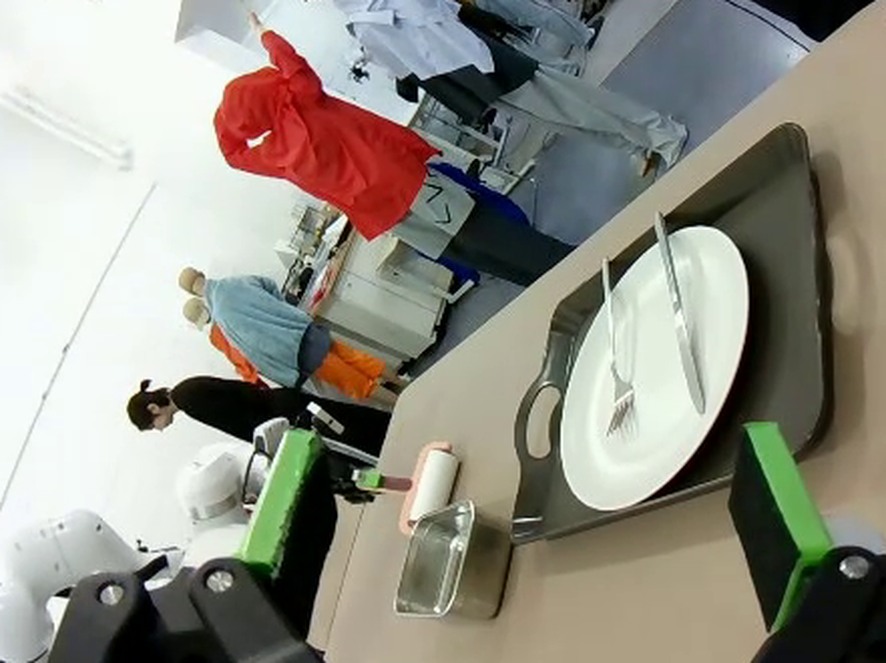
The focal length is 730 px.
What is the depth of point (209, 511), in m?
0.94
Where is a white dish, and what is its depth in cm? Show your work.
Pixel: (615, 473)
Edge pixels: (602, 509), (707, 228)
Size in the image = √((707 - 602)² + (509 - 228)²) = 300 px
Real size ≈ 25.2 cm
Distance = focal length · real size / size in the image = 730 · 25.2 / 300 = 61.3 cm
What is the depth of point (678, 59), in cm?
326.1
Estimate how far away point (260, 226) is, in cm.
534.3
